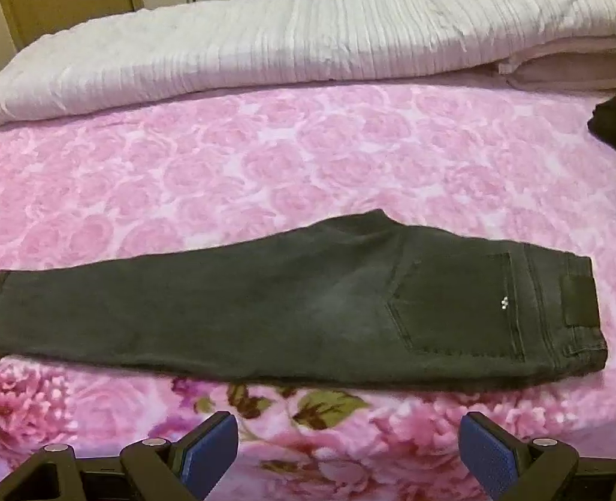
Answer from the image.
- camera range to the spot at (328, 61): 96.3cm
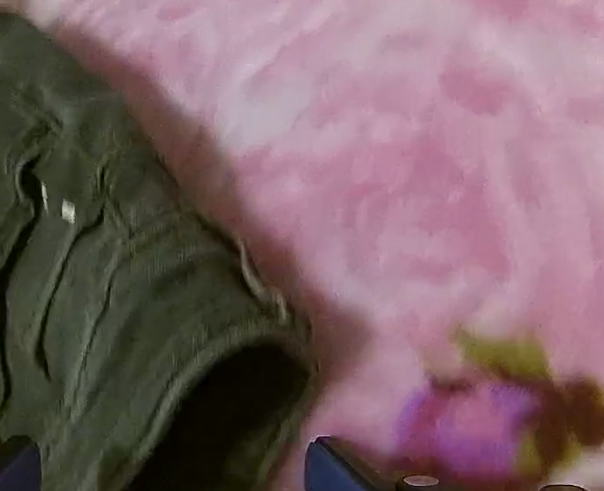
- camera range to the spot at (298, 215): 16.6cm
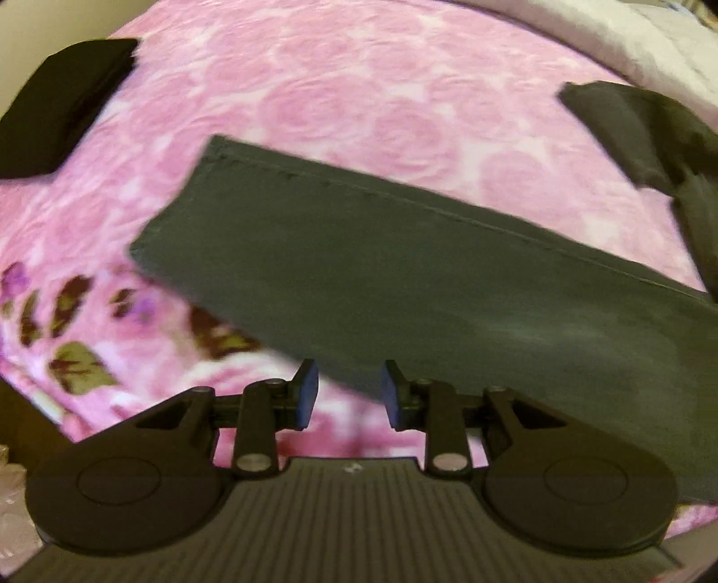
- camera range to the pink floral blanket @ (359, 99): 33.0cm
